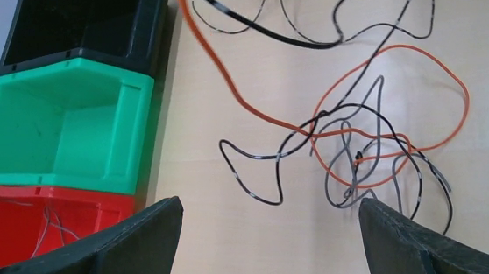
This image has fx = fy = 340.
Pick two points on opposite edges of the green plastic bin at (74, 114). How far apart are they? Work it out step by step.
Real size ≈ 11.9 cm
Edges: (68, 186), (78, 59)
Size in pixels = sqrt((78 - 68)^2 + (186 - 59)^2) = 127 px
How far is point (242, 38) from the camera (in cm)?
34.2
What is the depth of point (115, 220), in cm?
30.9
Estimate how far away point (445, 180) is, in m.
0.24
